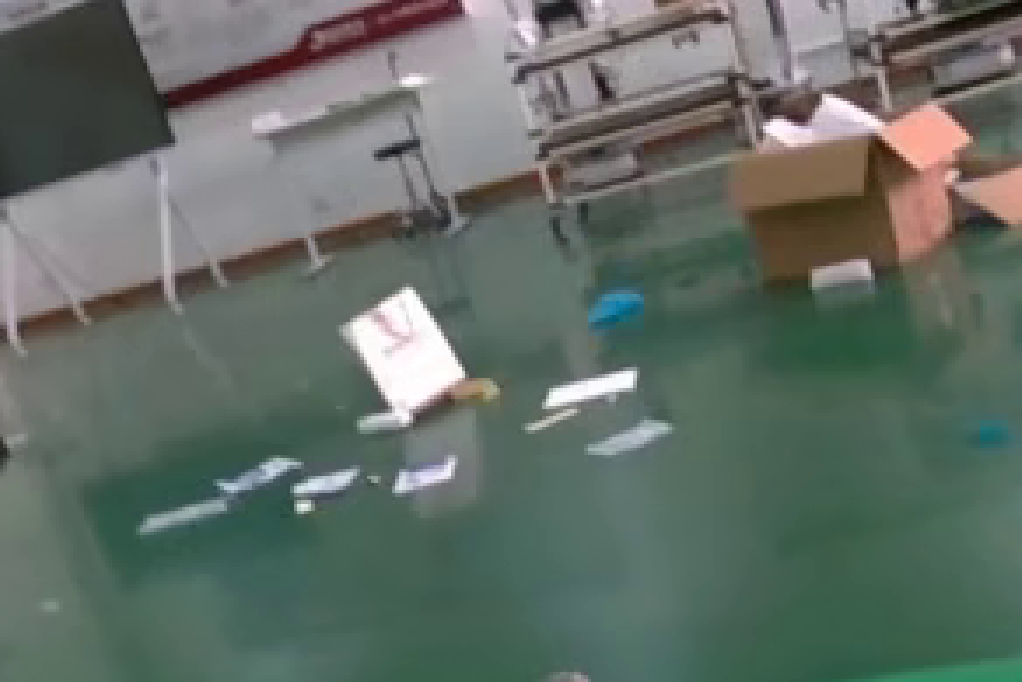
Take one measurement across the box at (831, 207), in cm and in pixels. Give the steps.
True span ≈ 60.9 cm
Edge pixels: (754, 229), (949, 176)
Span in pixels = sqrt((949 - 754)^2 + (229 - 176)^2) = 202 px
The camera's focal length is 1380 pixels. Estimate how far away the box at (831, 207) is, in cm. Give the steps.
Depth = focal length * true span / span in pixels = 1380 * 60.9 / 202 = 416.0 cm
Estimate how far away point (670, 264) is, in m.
5.263
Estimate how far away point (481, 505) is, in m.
3.433
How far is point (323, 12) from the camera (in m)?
7.205
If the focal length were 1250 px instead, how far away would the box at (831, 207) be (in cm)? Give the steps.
Depth = focal length * true span / span in pixels = 1250 * 60.9 / 202 = 376.9 cm
